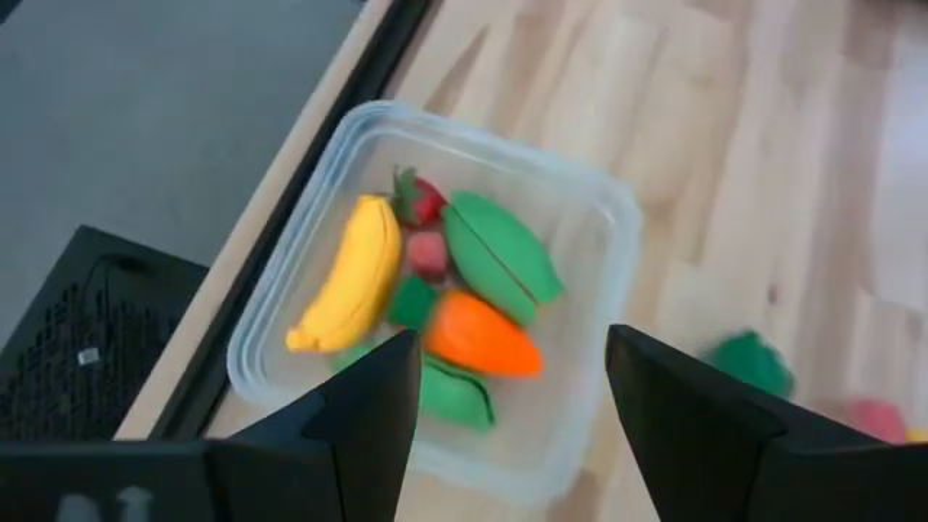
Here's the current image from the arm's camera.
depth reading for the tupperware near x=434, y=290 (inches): 10
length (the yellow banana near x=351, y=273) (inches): 4
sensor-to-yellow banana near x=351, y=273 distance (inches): 10
